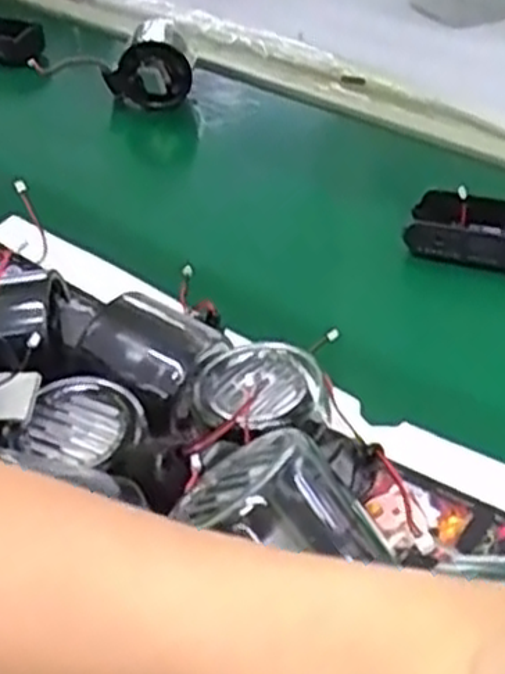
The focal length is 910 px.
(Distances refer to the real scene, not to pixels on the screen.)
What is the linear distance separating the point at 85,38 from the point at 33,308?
0.597m

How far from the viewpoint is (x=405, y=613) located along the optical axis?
0.515ft

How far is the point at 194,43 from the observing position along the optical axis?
769 mm

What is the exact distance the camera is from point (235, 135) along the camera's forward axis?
749mm

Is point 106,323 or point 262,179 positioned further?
point 262,179

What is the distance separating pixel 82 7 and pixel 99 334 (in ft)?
1.818

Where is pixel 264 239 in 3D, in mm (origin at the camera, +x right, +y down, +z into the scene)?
(11, -91, 842)

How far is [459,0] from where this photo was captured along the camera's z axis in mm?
756

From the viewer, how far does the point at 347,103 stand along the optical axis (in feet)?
2.335

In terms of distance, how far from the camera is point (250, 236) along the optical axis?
833 mm

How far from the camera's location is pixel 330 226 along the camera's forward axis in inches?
33.79

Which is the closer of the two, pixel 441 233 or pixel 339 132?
pixel 441 233

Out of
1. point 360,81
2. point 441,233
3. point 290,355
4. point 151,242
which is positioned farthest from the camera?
point 151,242

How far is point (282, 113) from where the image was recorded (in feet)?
2.486

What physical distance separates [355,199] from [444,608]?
719 millimetres

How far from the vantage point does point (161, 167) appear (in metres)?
0.740

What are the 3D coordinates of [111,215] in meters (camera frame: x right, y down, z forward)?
(-0.116, -0.100, 0.754)

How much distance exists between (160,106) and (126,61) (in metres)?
0.042

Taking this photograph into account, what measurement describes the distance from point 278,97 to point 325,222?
0.154 meters

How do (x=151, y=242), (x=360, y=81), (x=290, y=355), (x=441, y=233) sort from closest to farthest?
(x=290, y=355), (x=441, y=233), (x=360, y=81), (x=151, y=242)

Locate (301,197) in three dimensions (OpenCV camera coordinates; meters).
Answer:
(0.045, -0.128, 0.829)

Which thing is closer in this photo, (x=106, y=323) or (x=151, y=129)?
(x=106, y=323)

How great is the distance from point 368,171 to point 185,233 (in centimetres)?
18.2
